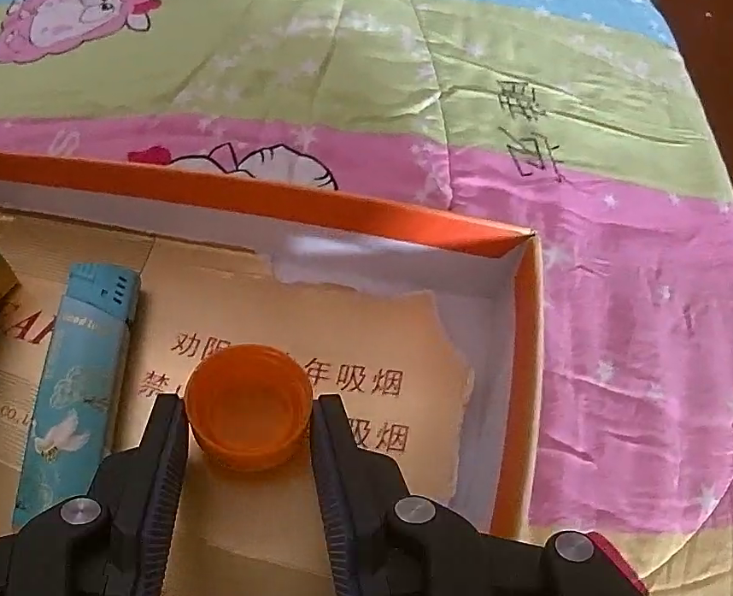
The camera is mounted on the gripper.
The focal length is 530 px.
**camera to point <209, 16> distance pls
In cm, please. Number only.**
23.3

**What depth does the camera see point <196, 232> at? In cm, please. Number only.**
15.4

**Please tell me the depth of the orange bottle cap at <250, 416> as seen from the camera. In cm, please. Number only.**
12.2

